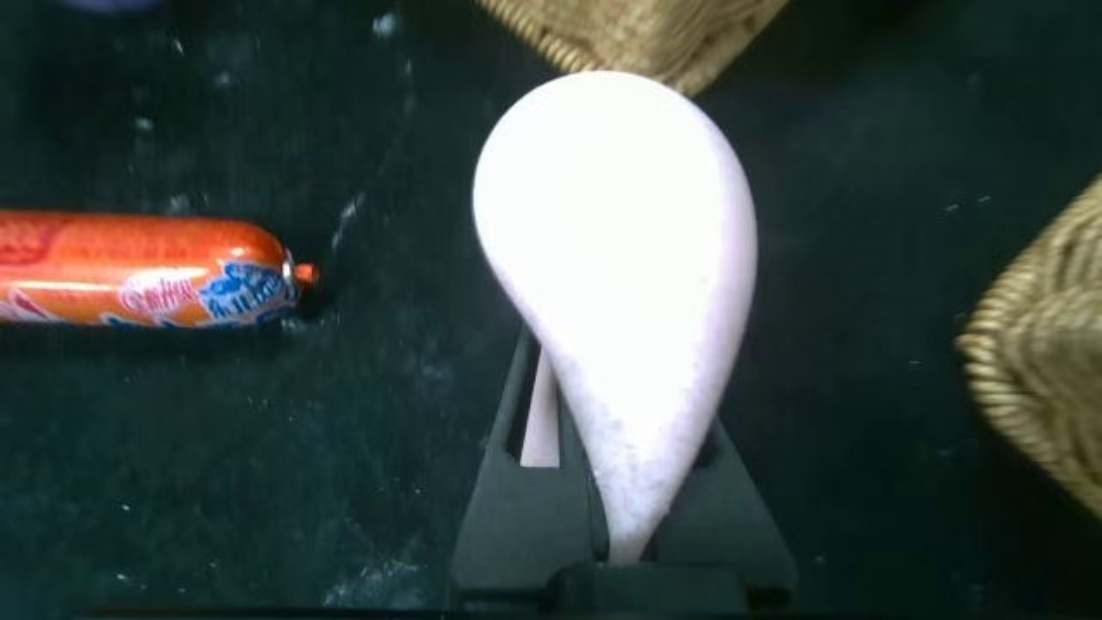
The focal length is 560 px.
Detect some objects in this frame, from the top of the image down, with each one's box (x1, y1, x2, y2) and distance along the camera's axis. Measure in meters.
wicker basket: [957, 177, 1102, 517]; 0.122 m
orange sausage: [0, 210, 317, 327]; 0.135 m

